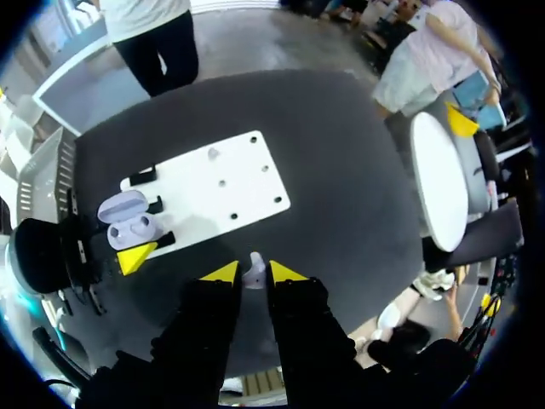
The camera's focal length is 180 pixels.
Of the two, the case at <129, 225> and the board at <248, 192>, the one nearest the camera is the case.
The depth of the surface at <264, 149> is 12.8 inches.
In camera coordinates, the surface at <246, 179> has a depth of 12.3 inches.
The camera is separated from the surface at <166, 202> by 11.3 inches.
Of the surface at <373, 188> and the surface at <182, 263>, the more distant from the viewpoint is the surface at <373, 188>.
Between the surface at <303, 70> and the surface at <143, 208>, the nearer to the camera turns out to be the surface at <143, 208>.
